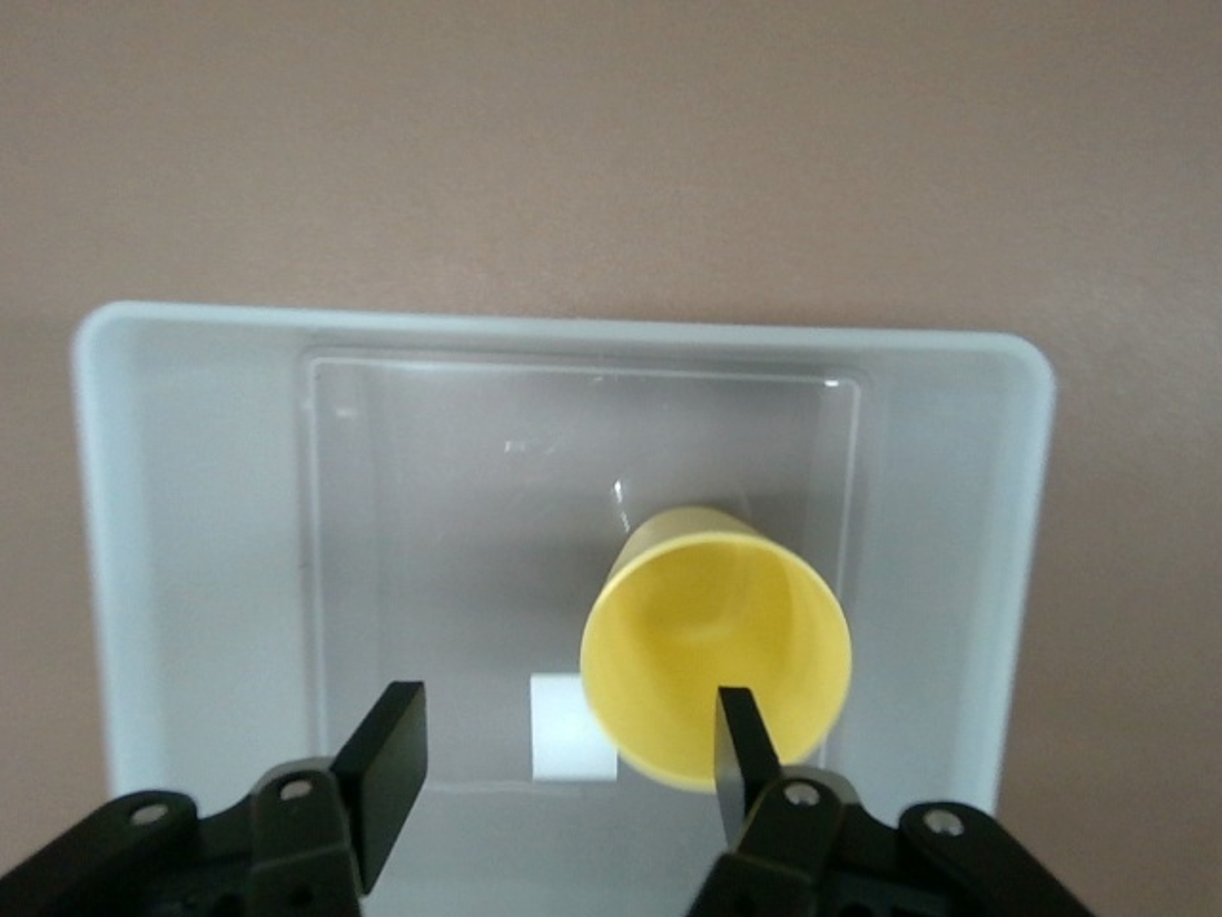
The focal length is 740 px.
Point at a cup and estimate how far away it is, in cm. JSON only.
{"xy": [716, 661], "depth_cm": 27.8}
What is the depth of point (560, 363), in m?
0.280
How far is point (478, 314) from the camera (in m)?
0.279
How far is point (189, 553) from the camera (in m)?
0.228
